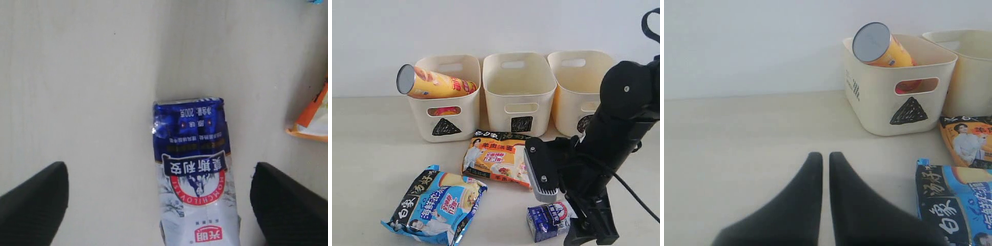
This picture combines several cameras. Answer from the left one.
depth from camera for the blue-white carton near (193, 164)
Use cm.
16.2 centimeters
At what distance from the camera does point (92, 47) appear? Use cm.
19.8 centimeters
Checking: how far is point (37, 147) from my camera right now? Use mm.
199 millimeters
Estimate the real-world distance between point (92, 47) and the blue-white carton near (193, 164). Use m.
0.118 meters
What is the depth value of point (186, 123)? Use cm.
16.4 centimeters
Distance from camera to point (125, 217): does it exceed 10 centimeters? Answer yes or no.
yes
